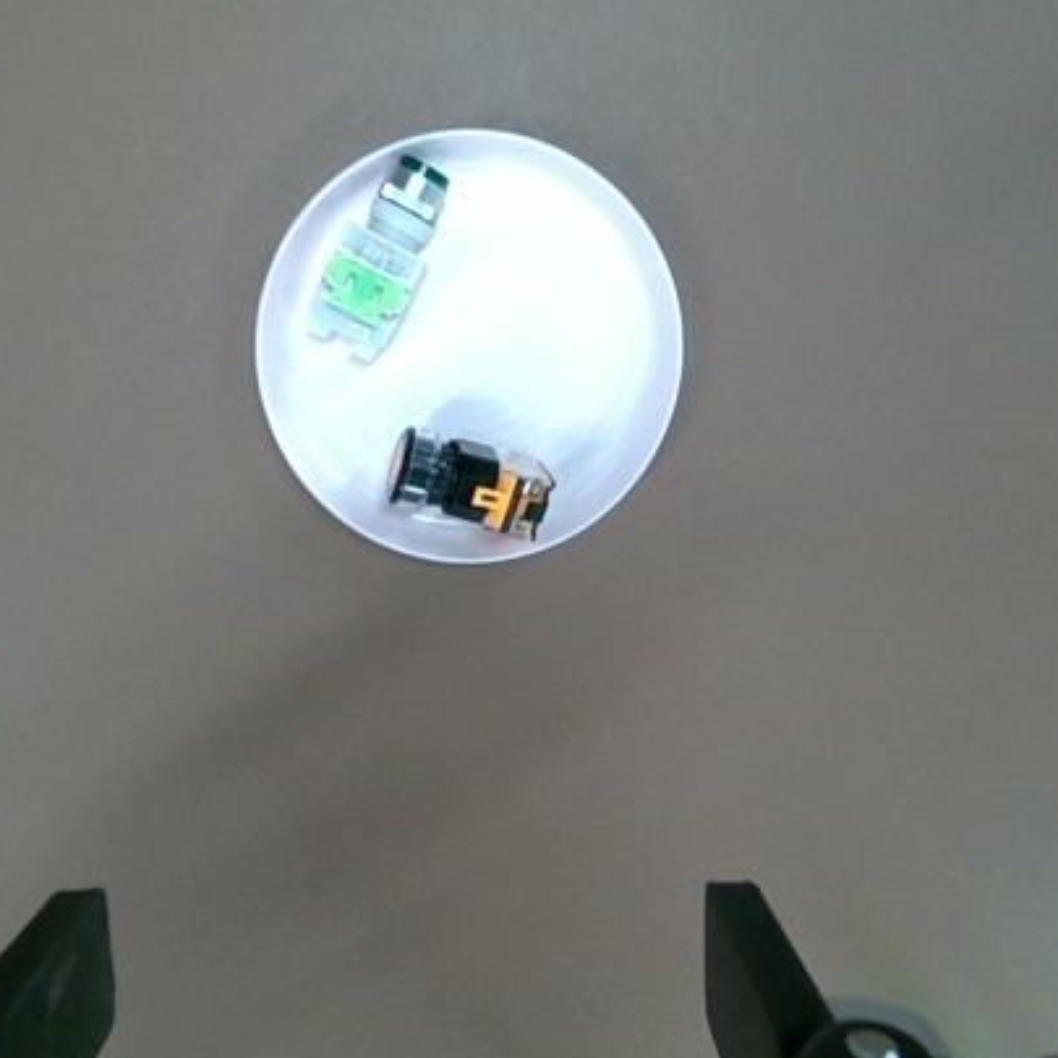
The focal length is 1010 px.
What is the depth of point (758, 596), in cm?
48.3
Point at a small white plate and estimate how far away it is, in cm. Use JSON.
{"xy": [562, 299], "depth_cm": 44.5}
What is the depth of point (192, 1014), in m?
0.52
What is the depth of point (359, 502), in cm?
45.8
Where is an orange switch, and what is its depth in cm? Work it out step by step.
Location: (471, 481)
Endpoints: (393, 460), (546, 505)
Size in the image = sqrt((546 - 393)**2 + (505 - 460)**2) = 159 px
Physical size ~ 6.9 cm
Distance = focal length * physical size / size in the image = 1010 * 6.9 / 159 = 43.8 cm
